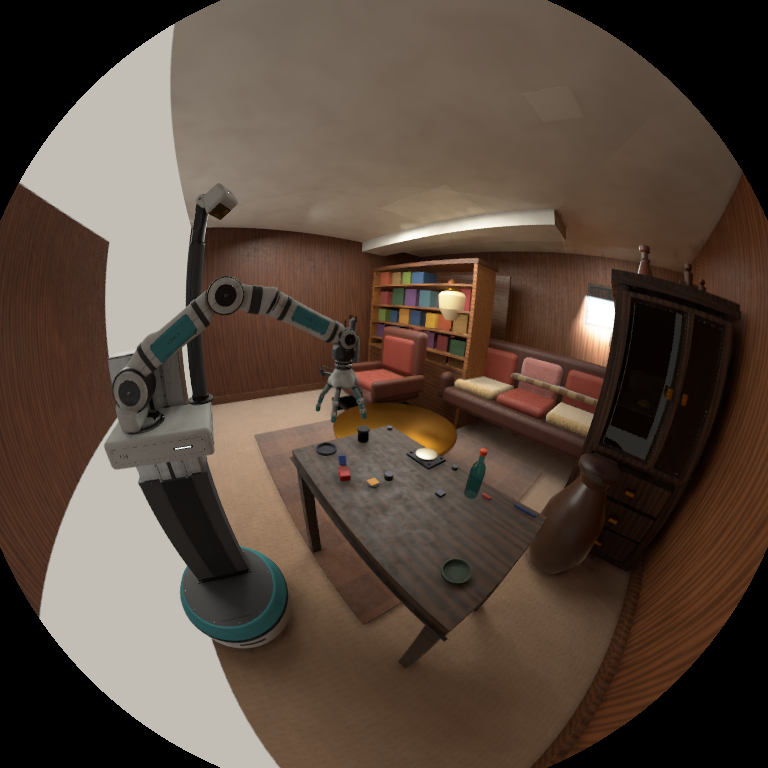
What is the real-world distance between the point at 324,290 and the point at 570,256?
3954 millimetres

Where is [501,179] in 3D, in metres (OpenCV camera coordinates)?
(0.953, -1.658, 1.403)

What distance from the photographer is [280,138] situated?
1010 mm

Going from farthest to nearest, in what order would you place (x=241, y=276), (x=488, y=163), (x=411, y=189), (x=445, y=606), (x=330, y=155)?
(x=241, y=276) > (x=411, y=189) > (x=330, y=155) > (x=488, y=163) > (x=445, y=606)

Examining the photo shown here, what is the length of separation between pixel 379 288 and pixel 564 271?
314.4 cm

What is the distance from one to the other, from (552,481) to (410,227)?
144.15 inches

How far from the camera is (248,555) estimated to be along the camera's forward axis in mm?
980

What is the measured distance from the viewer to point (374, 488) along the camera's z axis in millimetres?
926

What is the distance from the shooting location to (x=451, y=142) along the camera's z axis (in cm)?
106.8

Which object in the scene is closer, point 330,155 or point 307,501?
point 307,501

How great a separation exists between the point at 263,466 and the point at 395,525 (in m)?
1.862

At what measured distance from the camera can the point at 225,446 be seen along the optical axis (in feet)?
7.650

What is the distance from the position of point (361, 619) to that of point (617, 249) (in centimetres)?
421.5

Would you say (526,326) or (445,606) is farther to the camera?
(526,326)

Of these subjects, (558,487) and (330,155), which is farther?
(558,487)

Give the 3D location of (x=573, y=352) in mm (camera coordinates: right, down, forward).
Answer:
(2720, -452, 2878)

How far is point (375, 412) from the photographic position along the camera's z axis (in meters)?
2.496

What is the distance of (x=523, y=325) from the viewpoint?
3.477m

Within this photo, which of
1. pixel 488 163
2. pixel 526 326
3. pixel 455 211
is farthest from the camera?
pixel 526 326

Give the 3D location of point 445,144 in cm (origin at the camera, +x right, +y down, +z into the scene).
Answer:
(41.2, -160.6, 110.4)

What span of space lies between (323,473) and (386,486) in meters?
0.268

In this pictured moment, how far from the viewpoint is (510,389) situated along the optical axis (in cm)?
291.5

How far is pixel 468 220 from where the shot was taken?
7.809ft
